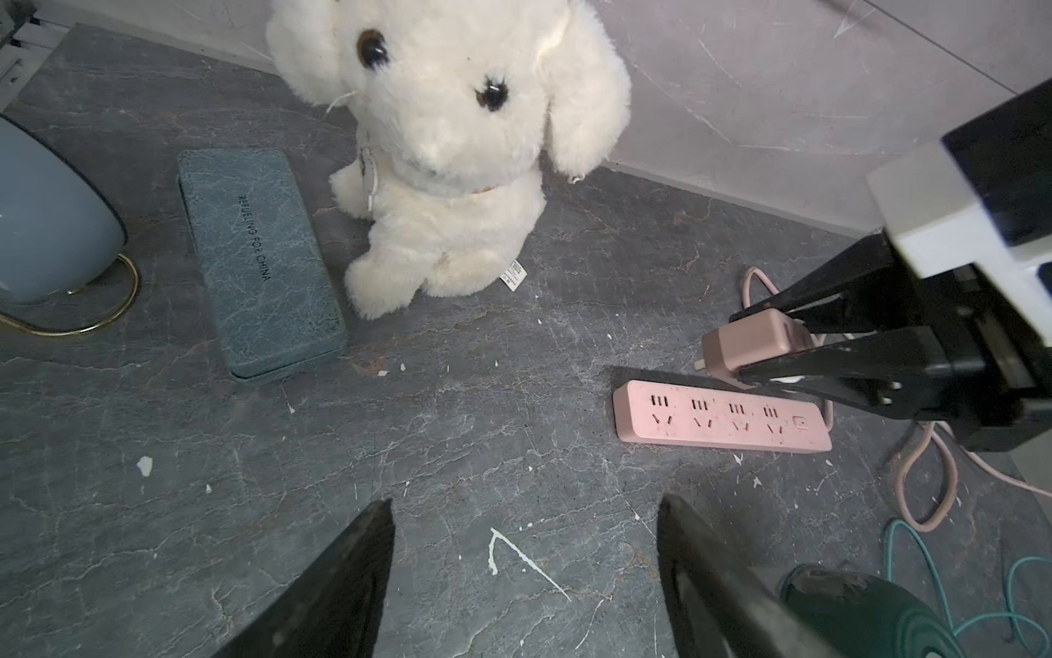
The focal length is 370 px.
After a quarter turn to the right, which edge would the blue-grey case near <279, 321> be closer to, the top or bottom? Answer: top
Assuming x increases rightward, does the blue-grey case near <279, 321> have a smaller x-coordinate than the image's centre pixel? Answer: yes
